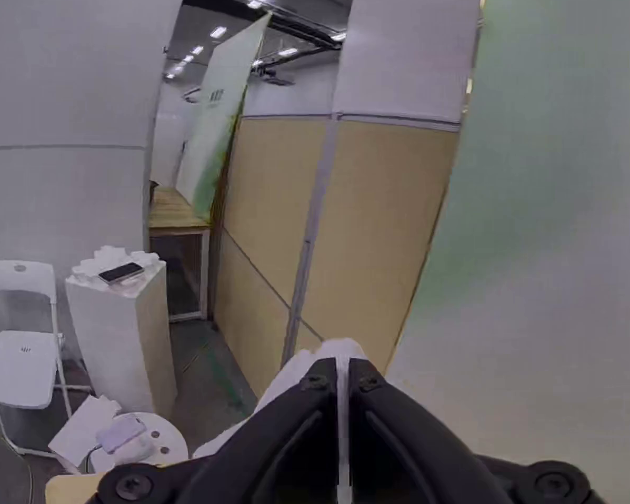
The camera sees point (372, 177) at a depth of 71 centimeters.
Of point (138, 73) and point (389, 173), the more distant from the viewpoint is point (138, 73).
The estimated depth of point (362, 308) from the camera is 74 centimeters.
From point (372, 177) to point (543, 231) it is 42 centimeters.
